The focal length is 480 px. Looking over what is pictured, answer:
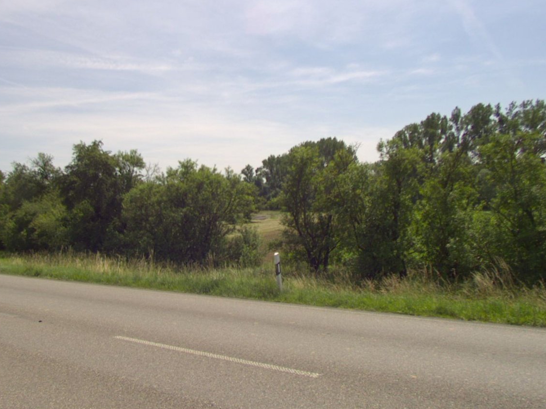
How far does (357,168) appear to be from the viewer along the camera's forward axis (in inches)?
689

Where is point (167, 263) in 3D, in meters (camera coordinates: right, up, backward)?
(-5.27, -2.83, -23.37)

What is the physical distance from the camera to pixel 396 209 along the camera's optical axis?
711 inches

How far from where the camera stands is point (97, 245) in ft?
92.0

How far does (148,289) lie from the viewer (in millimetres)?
12498

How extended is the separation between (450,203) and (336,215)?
3.78 m

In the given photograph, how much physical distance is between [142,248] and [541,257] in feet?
54.8

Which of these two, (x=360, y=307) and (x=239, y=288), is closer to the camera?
(x=360, y=307)

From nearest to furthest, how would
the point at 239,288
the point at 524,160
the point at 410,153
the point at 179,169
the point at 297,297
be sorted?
1. the point at 297,297
2. the point at 239,288
3. the point at 524,160
4. the point at 410,153
5. the point at 179,169

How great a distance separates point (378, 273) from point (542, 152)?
5.90 meters

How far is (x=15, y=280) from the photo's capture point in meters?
14.8

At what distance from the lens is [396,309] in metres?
9.10

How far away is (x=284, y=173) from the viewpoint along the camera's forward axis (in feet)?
65.8

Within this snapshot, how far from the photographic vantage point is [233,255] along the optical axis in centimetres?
2214

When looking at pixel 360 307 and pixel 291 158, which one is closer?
pixel 360 307

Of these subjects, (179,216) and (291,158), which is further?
(179,216)

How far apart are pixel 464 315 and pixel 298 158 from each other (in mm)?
11527

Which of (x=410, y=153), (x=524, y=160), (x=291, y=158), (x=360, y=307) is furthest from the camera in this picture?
(x=291, y=158)

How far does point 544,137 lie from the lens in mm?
14879

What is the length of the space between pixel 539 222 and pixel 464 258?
2.26m

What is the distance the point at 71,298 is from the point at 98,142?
21.5 m

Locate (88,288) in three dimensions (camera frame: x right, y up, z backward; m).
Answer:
(-5.03, -2.23, -12.48)

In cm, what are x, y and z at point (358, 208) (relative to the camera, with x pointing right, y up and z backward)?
(293, -16, -1775)
